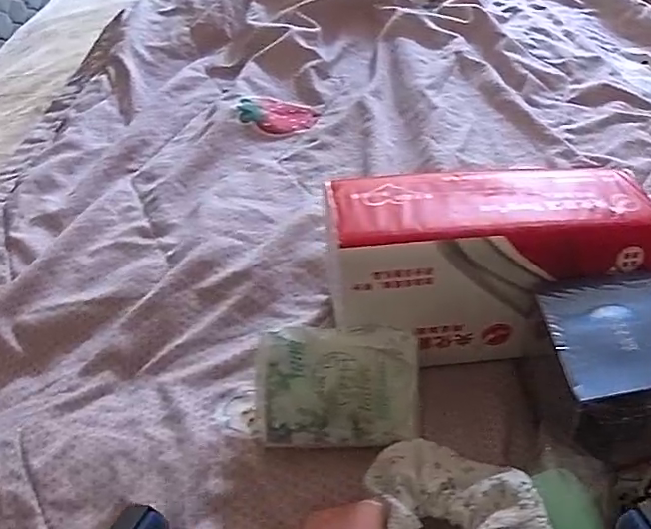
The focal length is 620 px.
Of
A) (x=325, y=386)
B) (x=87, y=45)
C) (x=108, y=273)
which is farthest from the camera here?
(x=87, y=45)

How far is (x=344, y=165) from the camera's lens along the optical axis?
0.476m

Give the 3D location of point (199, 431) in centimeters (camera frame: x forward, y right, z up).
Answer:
(29.2, -6.4, -8.1)

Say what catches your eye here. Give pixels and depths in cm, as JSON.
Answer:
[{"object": "lilac sheet", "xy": [165, 205], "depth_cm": 43.5}]

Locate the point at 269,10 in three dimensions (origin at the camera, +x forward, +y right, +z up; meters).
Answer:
(0.649, -0.069, 0.287)

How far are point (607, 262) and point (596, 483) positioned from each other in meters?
0.113

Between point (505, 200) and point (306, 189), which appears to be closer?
point (505, 200)

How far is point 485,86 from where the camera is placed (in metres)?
0.549

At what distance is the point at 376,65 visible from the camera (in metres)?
0.586

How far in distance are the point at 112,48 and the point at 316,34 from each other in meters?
0.215

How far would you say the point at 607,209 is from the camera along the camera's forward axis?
0.293 m

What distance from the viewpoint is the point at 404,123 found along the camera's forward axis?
0.511 meters

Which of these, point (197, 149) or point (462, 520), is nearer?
point (462, 520)

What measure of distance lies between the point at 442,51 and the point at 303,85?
0.481 ft

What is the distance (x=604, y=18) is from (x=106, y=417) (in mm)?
748

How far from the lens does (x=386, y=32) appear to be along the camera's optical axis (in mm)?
622

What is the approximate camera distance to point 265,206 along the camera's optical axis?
1.425 ft

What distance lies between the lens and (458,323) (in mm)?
305
